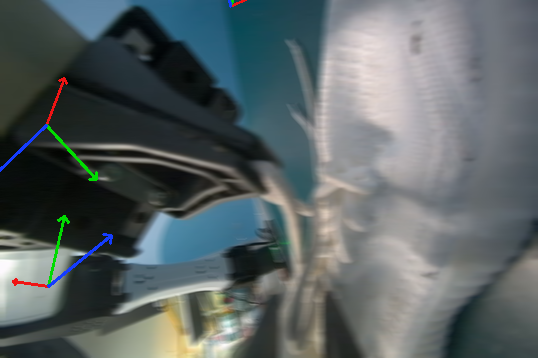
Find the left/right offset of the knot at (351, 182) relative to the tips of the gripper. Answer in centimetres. Right: 2.4 cm
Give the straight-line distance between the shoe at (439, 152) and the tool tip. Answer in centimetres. Approximately 7.8 cm
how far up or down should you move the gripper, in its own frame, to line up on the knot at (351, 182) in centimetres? Up: 4.3 cm
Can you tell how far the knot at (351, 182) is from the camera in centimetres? Approximately 9.6 cm
